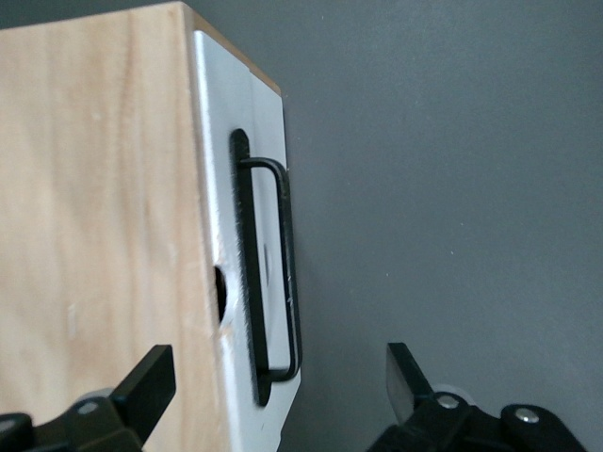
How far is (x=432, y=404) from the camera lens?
104 mm

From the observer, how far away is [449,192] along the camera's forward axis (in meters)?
0.382

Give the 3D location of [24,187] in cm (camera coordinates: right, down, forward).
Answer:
(-18.0, -2.7, 23.2)

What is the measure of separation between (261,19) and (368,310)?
1.127 feet

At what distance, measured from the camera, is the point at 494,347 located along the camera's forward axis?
1.293 feet

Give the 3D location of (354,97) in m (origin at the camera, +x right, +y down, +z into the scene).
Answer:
(0.054, -0.141, 0.388)

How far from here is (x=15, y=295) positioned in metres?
0.245

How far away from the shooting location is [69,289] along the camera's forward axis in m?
0.236

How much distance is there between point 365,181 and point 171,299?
9.75 inches

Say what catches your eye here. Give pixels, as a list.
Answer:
- handle (283, 273)

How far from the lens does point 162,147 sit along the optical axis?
0.209 m

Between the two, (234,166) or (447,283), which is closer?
(234,166)

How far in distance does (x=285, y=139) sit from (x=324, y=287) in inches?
6.83

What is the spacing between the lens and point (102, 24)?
20.7 cm

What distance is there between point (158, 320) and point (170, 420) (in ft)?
0.222

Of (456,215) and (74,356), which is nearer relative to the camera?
(74,356)

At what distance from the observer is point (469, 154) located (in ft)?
1.225
